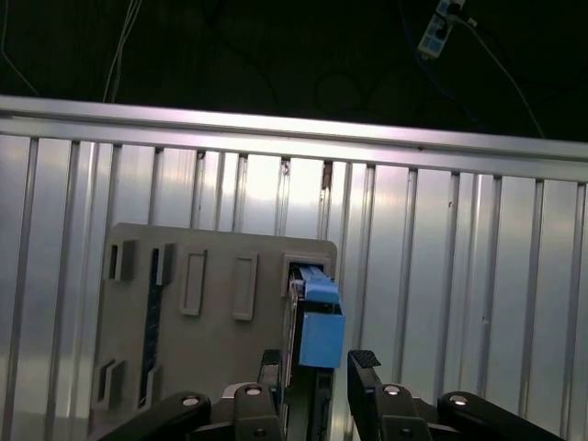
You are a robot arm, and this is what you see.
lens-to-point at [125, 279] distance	32 cm
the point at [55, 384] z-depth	34 cm
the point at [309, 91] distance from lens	119 cm
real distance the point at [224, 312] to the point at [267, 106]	98 cm
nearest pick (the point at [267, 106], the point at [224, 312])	the point at [224, 312]
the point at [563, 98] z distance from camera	118 cm
